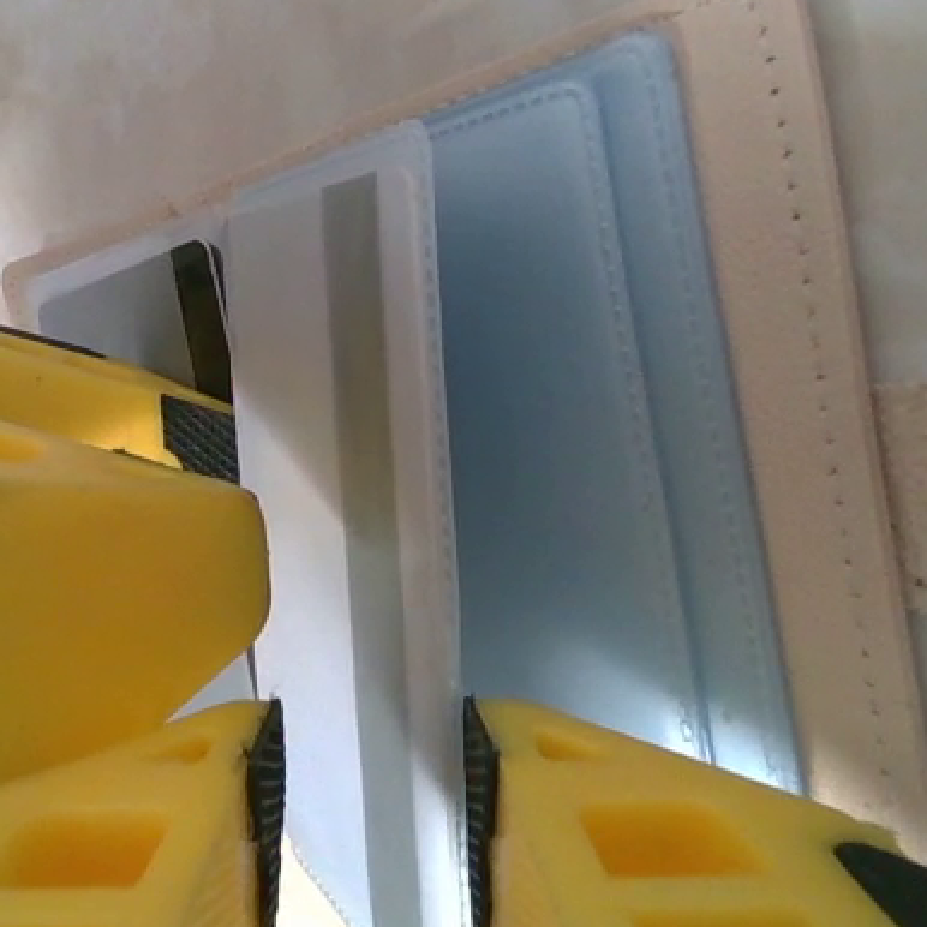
(1) From this vantage point, how far off is the grey credit card at pixel (361, 522)? Use m. Just the number.
Solution: 0.103
(2) left/right + up/down from the tool axis to the grey credit card at pixel (361, 522)
Use m. Just the number. Positive means right and down.
Solution: -0.001, -0.014
